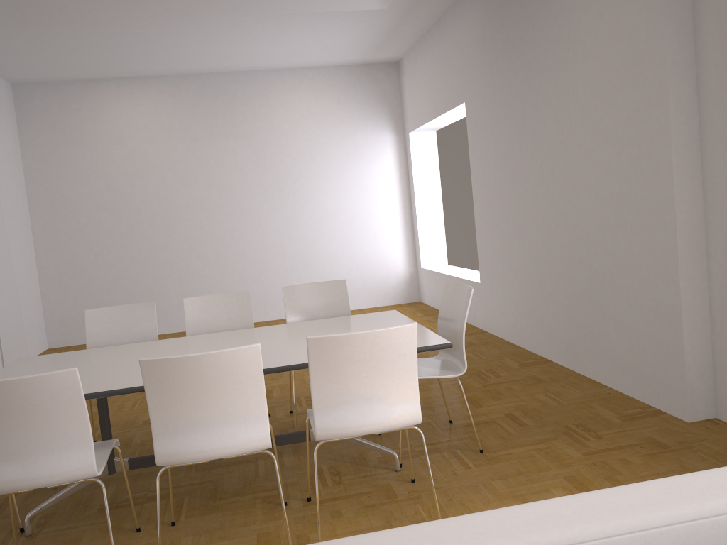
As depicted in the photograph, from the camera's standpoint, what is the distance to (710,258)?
362 cm

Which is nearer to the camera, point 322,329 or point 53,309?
point 322,329

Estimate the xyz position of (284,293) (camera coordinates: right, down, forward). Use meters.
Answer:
(-0.58, 0.25, 4.57)

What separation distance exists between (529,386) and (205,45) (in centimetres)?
527

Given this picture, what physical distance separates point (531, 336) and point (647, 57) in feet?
9.02

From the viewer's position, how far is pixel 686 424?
144 inches

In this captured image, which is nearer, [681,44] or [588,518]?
[588,518]

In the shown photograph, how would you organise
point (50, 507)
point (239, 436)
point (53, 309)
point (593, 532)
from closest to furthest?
1. point (593, 532)
2. point (239, 436)
3. point (50, 507)
4. point (53, 309)

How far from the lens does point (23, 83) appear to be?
8191mm

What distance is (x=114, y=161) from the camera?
8.45m

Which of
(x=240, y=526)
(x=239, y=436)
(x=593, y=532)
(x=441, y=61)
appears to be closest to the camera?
(x=593, y=532)

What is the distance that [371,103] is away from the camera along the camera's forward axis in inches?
356

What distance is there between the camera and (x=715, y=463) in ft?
10.3

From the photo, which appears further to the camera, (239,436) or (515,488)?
(515,488)

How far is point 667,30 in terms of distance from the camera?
3516 millimetres

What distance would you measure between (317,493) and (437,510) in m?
0.54

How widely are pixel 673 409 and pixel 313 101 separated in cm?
650

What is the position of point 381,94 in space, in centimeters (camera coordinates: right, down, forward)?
(26, -237, 906)

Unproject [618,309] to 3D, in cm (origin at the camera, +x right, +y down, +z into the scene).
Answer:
(173, 34, 426)

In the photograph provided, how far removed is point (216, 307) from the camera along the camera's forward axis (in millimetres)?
4504

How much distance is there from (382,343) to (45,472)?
1.42 meters

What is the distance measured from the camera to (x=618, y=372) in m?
4.35

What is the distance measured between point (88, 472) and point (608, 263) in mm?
3421
